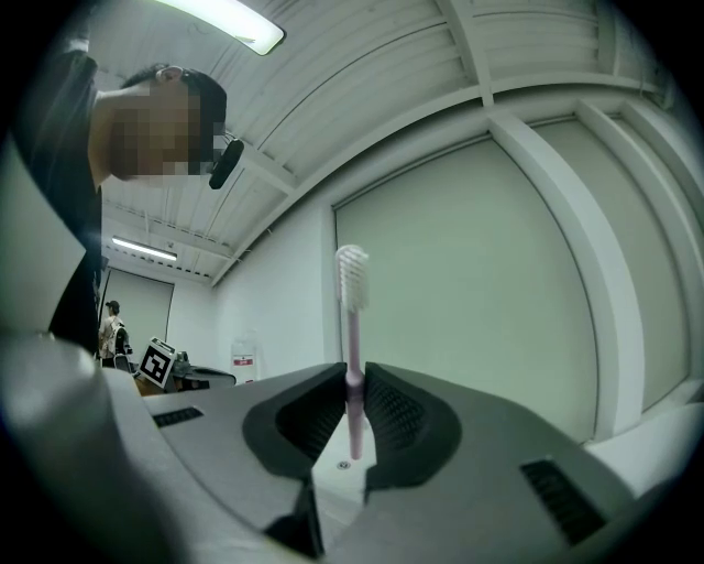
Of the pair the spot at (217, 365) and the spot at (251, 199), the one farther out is the spot at (217, 365).
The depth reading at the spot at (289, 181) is 144 centimetres.
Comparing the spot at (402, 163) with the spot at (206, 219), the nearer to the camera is the spot at (402, 163).
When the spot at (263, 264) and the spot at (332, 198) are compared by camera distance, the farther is the spot at (263, 264).
